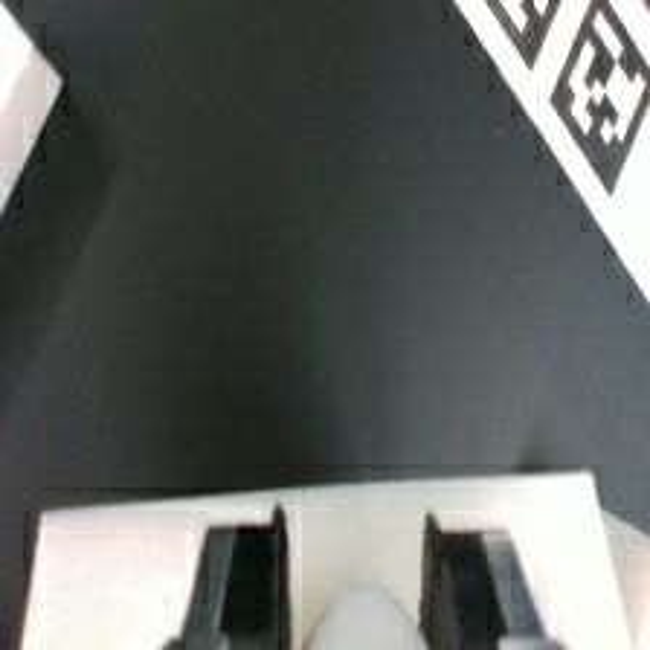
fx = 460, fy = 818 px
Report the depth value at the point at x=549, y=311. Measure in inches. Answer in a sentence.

Relative to the camera, the point at x=549, y=311 sits at a depth of 10 in.

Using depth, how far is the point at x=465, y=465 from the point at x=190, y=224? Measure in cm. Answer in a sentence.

Going straight from the point at x=465, y=465 to the point at x=190, y=224 covers 16 cm.

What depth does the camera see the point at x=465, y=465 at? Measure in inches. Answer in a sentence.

The distance between the lens and the point at x=465, y=465 is 10 in.

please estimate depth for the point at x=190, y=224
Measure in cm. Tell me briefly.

The point at x=190, y=224 sits 23 cm from the camera.

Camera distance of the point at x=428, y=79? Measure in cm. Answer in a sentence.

The range from the camera to the point at x=428, y=79 is 25 cm.

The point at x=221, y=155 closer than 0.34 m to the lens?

yes

